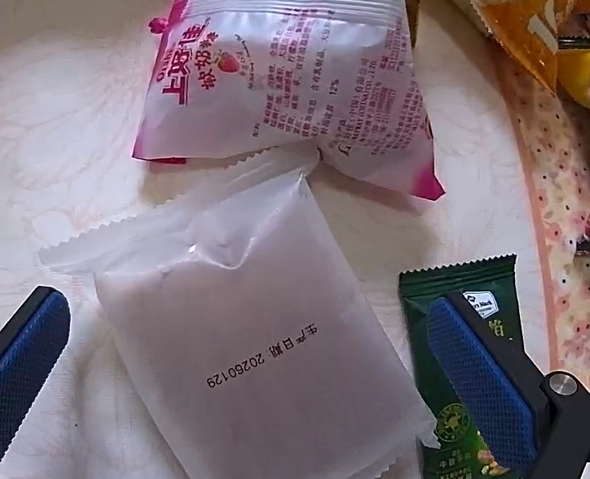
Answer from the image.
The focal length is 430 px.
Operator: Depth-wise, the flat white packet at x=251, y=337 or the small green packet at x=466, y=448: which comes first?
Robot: the flat white packet
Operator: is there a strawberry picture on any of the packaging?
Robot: Yes, there's a small strawberry printed on the pink and white wrapper.
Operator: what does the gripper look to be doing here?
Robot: Probably picking up a packaged snack
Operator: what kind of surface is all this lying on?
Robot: A pale, off-white surface with a faint pattern.
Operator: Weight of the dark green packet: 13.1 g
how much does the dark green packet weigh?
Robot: 13.1 g
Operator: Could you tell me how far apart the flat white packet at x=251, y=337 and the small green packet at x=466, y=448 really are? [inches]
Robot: 3.6 inches
